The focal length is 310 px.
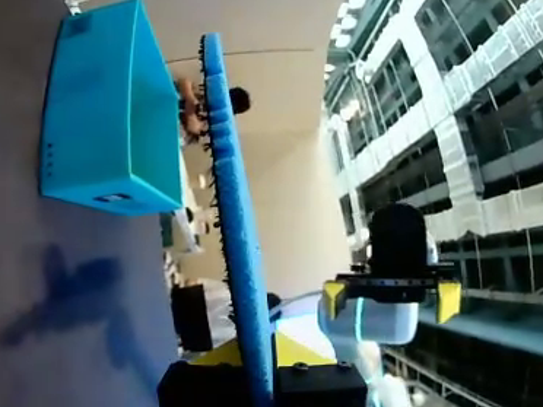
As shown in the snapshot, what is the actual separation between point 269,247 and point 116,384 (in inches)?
79.02

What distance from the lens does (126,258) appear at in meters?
0.628

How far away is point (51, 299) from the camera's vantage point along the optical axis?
0.317 meters

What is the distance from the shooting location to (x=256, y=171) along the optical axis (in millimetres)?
2634

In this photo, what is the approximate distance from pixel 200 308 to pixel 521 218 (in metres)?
3.919

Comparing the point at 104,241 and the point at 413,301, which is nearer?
the point at 413,301

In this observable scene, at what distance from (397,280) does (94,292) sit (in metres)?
0.464

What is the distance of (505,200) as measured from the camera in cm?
324.3

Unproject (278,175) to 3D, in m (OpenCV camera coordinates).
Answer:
(0.056, -0.237, 2.640)

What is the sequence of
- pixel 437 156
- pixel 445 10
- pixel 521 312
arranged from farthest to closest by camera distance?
pixel 437 156 > pixel 445 10 > pixel 521 312

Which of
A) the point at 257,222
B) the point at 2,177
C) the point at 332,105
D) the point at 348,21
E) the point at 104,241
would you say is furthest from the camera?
the point at 332,105

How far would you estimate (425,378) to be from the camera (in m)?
5.195

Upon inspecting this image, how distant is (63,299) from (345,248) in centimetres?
232.1

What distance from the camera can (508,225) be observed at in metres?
3.236

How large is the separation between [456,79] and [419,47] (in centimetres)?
94.2

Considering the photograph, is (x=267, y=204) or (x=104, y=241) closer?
(x=104, y=241)

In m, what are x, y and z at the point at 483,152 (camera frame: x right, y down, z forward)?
(3.373, -0.840, 4.024)

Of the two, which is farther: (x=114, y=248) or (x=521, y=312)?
(x=521, y=312)

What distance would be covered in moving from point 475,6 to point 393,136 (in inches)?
113.48

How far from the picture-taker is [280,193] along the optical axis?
2.589 meters

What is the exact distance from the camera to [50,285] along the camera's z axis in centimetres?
32.1

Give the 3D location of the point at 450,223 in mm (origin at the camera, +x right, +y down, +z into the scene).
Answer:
(2845, 302, 4322)

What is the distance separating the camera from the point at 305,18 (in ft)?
6.289
